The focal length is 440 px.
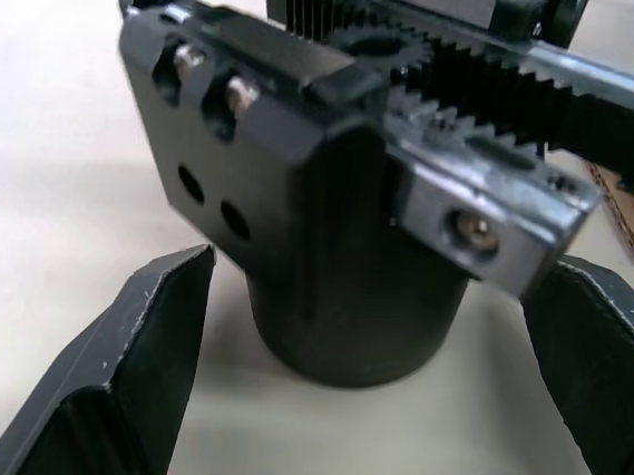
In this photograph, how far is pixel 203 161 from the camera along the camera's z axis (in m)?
0.061

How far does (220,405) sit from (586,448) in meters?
0.066

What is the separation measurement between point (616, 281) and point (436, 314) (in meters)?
0.030

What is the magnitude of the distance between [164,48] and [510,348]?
9.0cm

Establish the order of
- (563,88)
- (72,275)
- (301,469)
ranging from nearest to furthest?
(563,88) < (301,469) < (72,275)

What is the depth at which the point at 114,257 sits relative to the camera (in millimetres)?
114

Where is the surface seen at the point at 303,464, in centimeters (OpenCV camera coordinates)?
(-0.2, 4.2, 8.1)

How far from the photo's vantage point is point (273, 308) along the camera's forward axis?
0.249ft

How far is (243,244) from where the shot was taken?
0.209 ft

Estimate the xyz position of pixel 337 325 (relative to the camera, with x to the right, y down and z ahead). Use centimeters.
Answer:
(0.3, 1.4, 7.3)

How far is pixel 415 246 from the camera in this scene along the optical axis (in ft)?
0.199

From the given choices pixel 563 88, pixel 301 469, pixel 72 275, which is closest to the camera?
pixel 563 88

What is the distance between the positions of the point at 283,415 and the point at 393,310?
0.110 feet

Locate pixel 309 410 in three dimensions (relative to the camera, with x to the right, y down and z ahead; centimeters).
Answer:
(-0.2, 3.5, 8.8)

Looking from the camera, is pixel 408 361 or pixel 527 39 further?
pixel 408 361

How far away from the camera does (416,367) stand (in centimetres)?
9.3

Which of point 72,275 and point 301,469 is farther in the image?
point 72,275

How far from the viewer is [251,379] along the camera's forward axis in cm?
9.3

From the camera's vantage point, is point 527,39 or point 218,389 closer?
point 527,39

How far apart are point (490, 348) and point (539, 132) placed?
0.055m

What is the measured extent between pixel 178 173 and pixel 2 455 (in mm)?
41

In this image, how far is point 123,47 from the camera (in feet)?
0.211

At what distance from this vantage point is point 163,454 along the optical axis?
7.0cm
